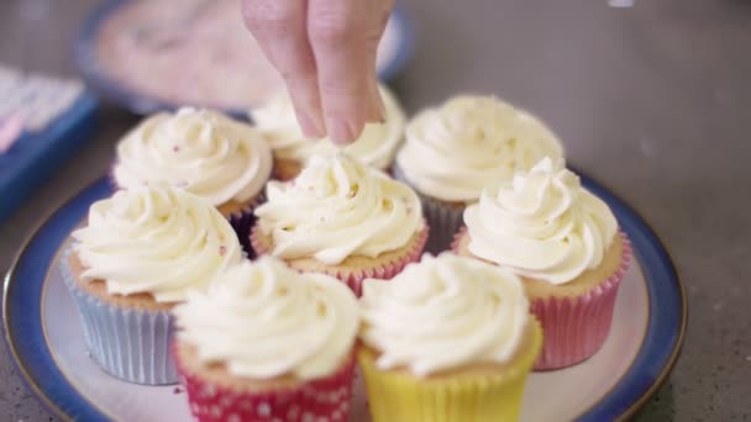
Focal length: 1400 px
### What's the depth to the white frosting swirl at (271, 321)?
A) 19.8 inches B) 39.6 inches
A

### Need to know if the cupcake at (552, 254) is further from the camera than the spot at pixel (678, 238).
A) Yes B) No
B

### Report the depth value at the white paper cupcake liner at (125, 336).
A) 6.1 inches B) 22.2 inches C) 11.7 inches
B

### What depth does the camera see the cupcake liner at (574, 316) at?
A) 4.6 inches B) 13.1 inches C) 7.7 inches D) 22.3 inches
D

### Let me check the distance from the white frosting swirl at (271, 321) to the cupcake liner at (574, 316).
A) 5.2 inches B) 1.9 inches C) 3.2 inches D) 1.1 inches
A

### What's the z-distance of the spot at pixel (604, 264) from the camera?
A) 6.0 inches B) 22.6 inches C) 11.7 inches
B

